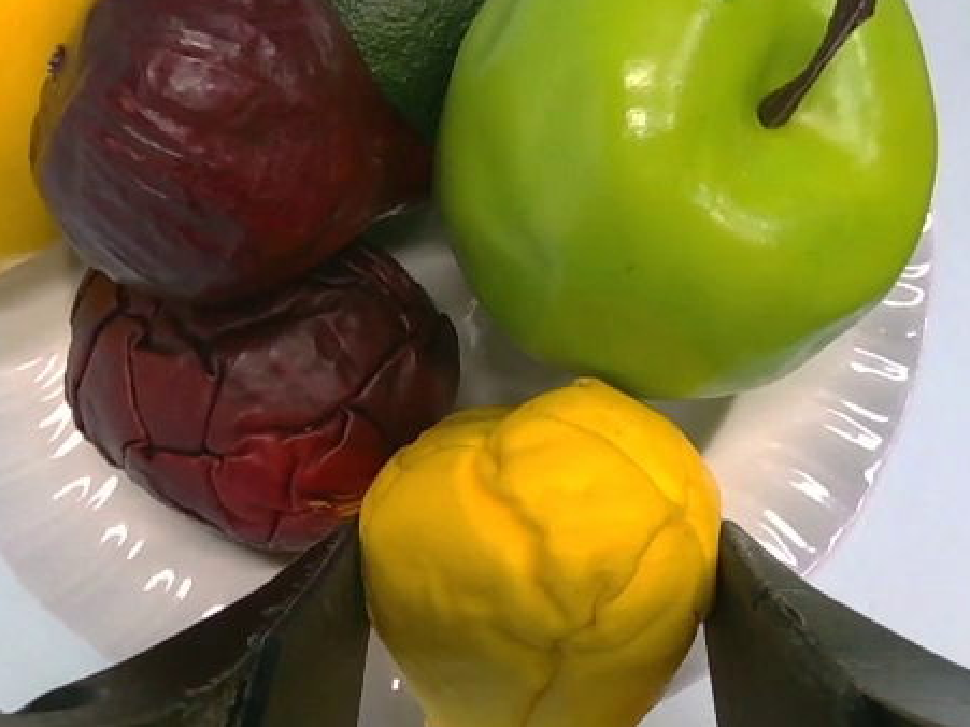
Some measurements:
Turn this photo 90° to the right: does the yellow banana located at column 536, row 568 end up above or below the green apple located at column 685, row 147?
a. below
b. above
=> b
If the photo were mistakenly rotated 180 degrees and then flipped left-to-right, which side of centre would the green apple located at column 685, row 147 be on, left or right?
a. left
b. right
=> b
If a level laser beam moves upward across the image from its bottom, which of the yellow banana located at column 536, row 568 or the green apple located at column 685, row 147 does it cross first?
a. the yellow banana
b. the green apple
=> a
